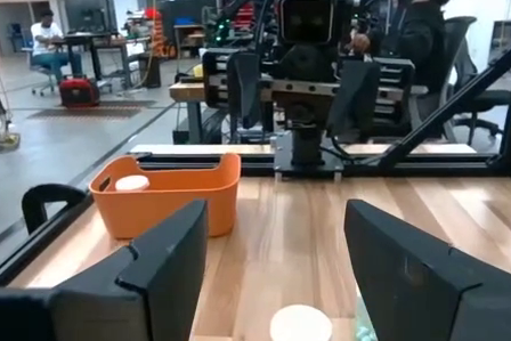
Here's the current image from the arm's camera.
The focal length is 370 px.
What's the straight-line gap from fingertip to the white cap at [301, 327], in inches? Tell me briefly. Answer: The gap from the gripper tips to the white cap at [301, 327] is around 7.8 inches.
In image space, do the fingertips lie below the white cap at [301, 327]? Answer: No.
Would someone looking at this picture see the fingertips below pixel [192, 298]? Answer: No.
